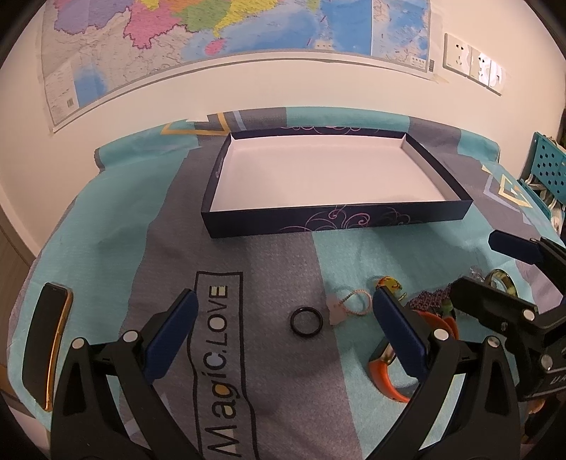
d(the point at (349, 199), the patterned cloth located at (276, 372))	184 millimetres
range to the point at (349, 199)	229 millimetres
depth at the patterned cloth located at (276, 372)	116 millimetres
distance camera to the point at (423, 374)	52 millimetres
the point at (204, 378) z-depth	110 millimetres
